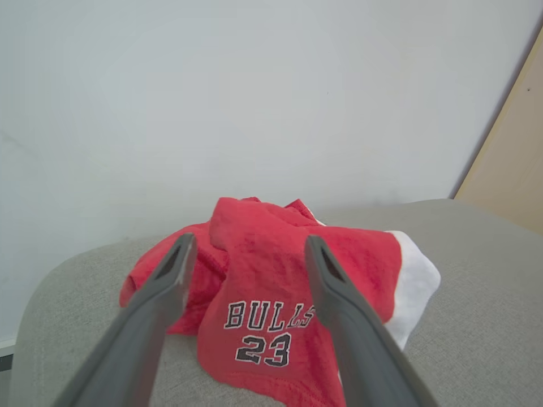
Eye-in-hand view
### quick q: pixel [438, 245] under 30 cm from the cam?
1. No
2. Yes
1

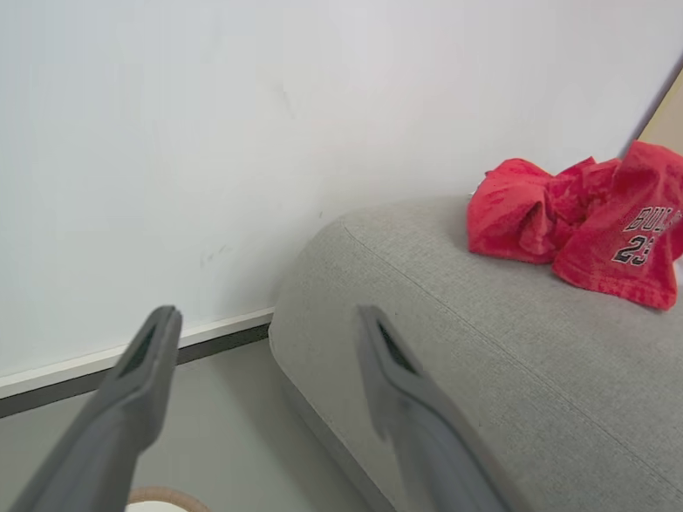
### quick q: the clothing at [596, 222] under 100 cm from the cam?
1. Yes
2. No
1

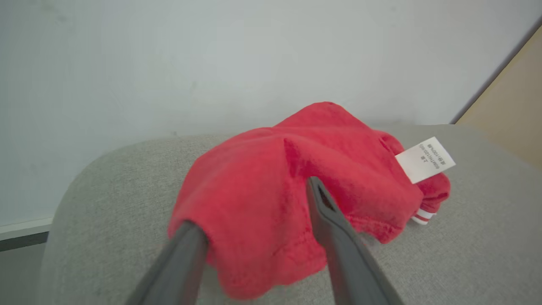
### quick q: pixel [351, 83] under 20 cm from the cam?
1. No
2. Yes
1

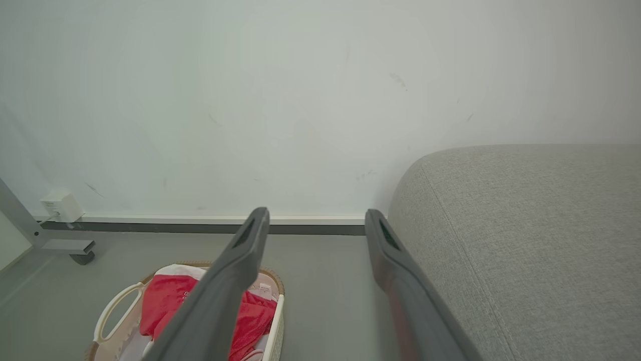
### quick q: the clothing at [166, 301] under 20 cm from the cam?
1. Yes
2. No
2

